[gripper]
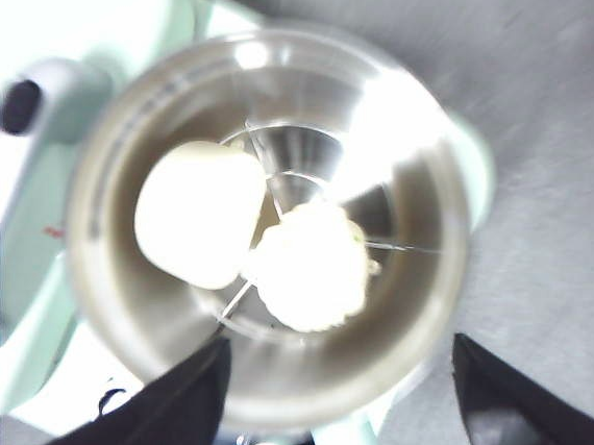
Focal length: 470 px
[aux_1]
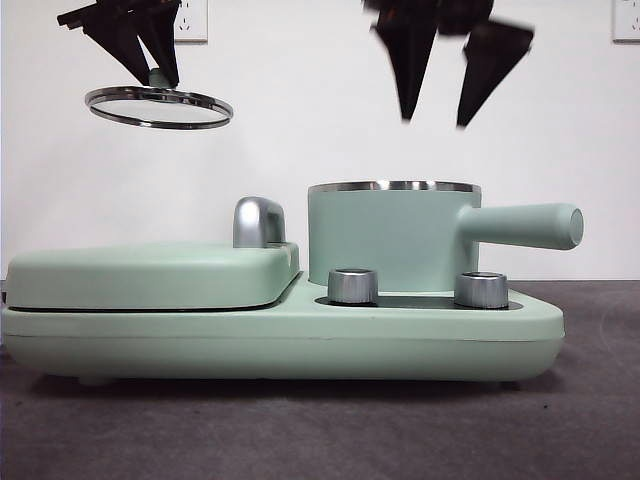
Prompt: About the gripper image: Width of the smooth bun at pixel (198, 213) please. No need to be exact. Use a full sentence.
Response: The width across the smooth bun at pixel (198, 213) works out to 47 millimetres.

